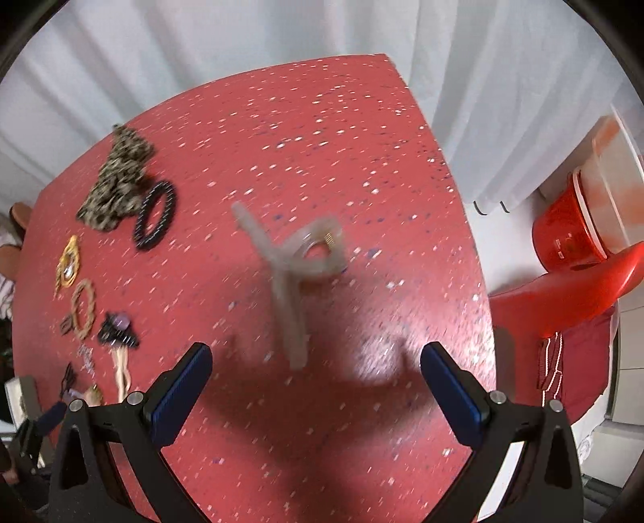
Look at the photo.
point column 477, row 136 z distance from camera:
38.7 cm
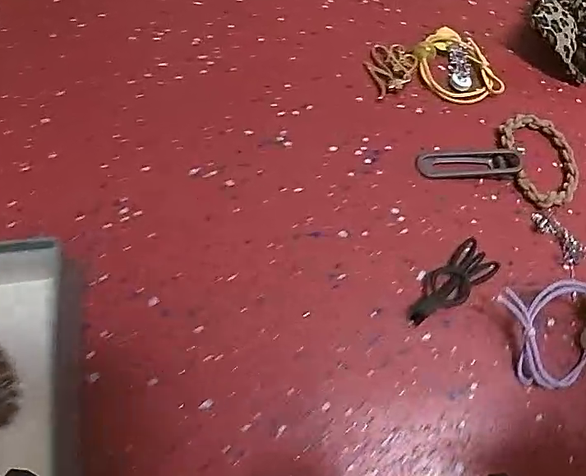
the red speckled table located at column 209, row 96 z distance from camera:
27.6 cm
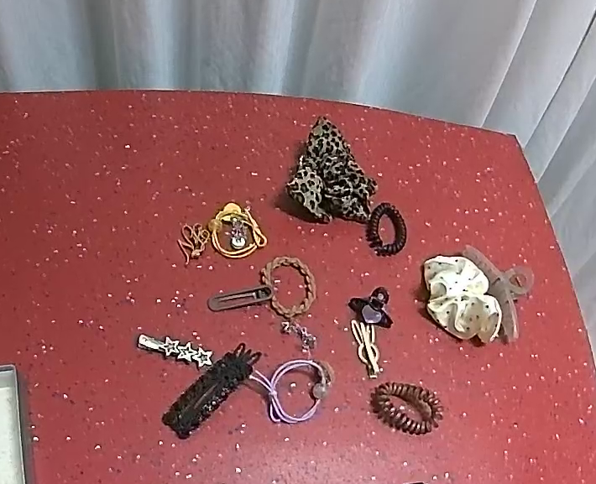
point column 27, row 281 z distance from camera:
43.3 cm
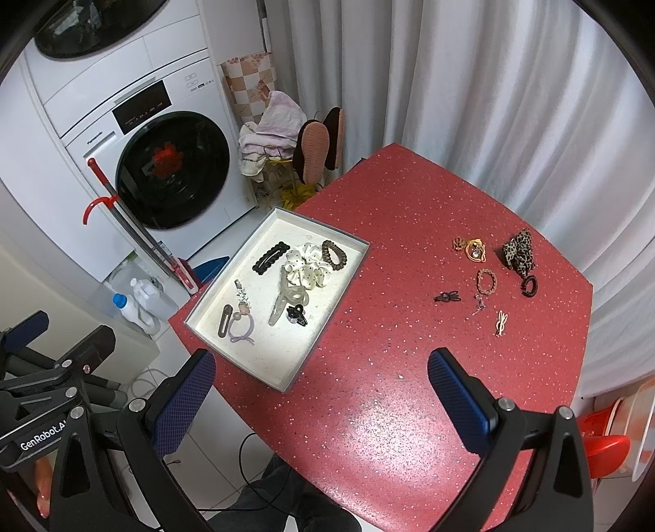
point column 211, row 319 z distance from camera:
42.2 cm
